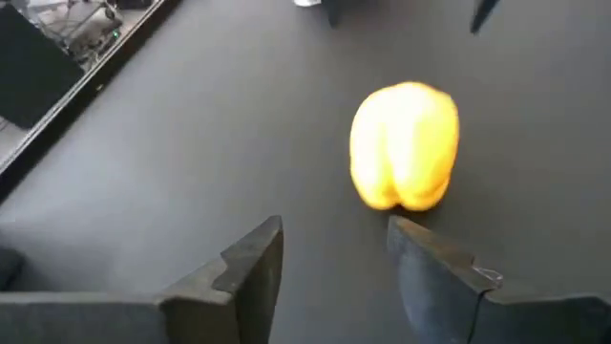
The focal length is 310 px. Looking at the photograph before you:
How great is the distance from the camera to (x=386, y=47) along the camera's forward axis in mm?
340

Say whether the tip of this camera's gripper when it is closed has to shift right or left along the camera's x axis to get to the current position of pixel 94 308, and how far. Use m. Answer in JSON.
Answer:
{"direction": "left", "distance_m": 0.034}

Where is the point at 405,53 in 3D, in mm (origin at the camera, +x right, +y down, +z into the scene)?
(103, -129, 327)

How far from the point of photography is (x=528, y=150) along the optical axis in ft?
0.77

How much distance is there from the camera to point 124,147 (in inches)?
14.76

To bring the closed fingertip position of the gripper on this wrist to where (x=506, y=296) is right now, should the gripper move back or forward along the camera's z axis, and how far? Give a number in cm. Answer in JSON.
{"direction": "back", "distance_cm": 5.3}

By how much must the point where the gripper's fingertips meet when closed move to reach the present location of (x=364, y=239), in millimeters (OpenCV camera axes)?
(32, 29, 124)

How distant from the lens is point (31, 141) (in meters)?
0.42

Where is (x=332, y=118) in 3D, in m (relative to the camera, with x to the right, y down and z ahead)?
(0.024, -0.057, 0.308)

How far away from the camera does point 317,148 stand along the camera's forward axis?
29.1 cm

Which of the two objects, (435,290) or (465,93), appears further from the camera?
(465,93)

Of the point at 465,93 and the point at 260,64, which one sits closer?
the point at 465,93

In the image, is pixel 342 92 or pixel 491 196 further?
pixel 342 92

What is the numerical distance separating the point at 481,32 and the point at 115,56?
51.9 cm

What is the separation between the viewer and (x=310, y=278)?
0.754 feet

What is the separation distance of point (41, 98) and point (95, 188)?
2459mm

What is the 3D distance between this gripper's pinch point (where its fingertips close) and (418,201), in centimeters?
9.0

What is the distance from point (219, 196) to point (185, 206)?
0.04m

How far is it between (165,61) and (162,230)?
28.5cm

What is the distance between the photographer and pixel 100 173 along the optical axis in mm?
362

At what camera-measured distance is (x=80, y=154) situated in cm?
39.4

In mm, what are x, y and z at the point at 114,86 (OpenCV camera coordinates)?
(-293, -134, 463)

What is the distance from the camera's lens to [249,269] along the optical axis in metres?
0.07

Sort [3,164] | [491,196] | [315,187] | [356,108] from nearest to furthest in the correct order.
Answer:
[491,196] < [315,187] < [356,108] < [3,164]

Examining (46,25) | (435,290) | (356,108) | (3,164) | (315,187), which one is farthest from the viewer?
(46,25)

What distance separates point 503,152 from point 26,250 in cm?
47.7

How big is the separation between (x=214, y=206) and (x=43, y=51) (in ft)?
8.65
